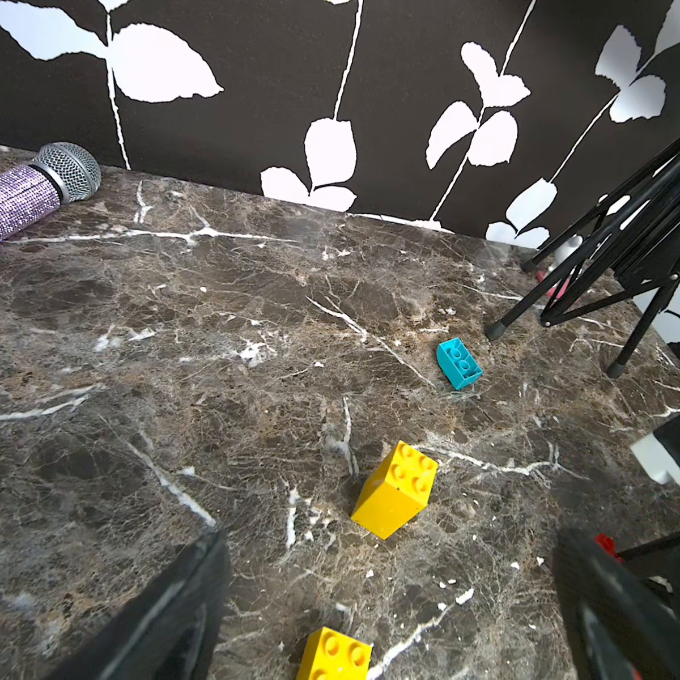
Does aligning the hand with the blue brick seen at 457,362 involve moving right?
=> Yes
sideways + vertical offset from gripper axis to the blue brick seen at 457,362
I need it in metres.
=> 0.081 m right; 0.134 m down
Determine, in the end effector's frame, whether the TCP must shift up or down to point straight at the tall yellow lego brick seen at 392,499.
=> Down
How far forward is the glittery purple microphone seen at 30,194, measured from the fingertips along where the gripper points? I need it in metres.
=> 0.280 m
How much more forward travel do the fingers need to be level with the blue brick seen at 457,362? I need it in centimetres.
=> 30.3 cm
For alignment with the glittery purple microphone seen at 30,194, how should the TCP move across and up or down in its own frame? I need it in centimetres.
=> 30.6 cm left; 3.7 cm up
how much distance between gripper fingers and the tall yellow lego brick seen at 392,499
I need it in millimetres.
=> 171 mm
